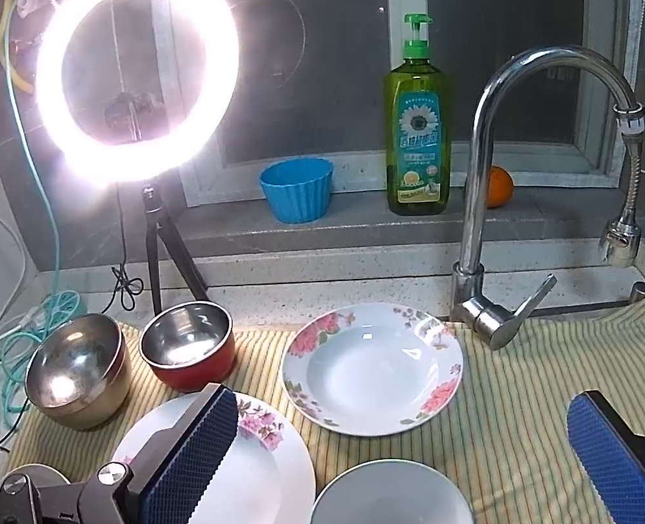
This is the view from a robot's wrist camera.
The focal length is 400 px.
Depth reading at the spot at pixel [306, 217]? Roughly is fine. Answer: 58 cm
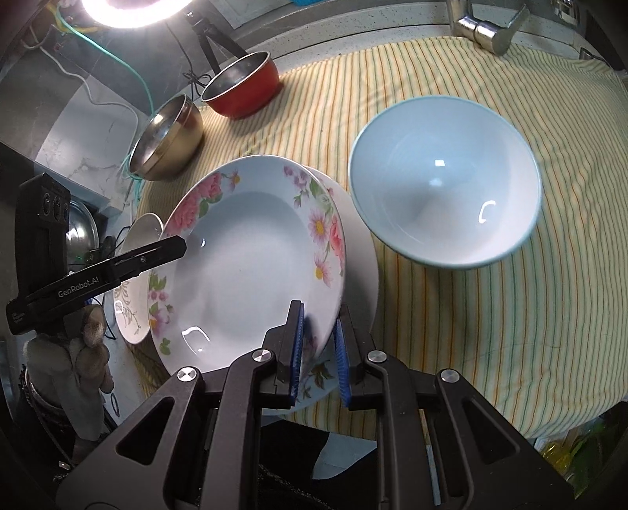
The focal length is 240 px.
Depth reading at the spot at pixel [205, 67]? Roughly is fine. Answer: 40 cm
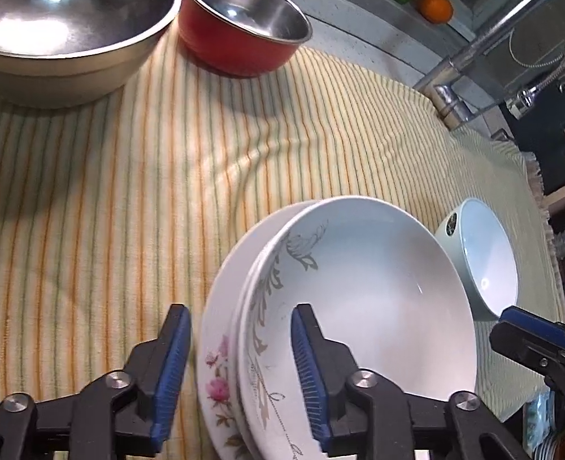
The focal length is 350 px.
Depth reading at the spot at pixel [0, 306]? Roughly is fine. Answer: 13 cm
